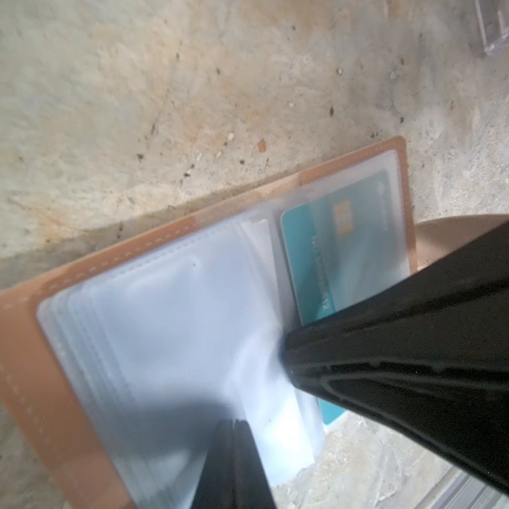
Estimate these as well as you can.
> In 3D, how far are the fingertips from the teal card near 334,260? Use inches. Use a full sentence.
The gap from the gripper tips to the teal card near 334,260 is around 2.9 inches.
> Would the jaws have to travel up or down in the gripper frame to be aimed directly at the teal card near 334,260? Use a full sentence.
To aim directly at the teal card near 334,260, the end effector must shift, in its own frame, up.
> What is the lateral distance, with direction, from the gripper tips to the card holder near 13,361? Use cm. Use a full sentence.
The arm's lateral step to align the jaws with the card holder near 13,361 is 5.3 centimeters left.
